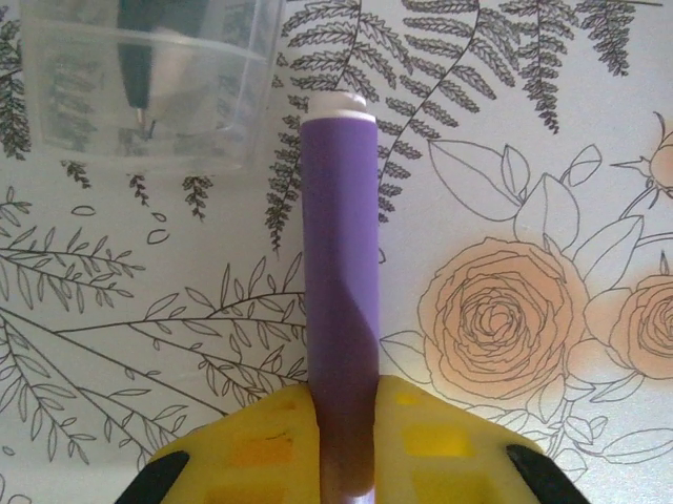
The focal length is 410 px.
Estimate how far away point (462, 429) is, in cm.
6.9
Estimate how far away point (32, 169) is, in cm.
8.8
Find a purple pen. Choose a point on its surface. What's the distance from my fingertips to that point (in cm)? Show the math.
Where the fingertips would meet: at (347, 402), depth ≈ 9.4 cm
Purple pen: at (340, 162), depth ≈ 8.0 cm
Forward = object depth - fingertip depth = 8.0 - 9.4 = -1.4 cm
Right of the fingertips ≈ -0.2 cm
Down from the fingertips ≈ -5.2 cm
Straight-line distance = √(forward² + right² + down²) = √((-1.4)² + (-0.2)² + (-5.2)²) = 5.4 cm
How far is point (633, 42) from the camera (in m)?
0.09
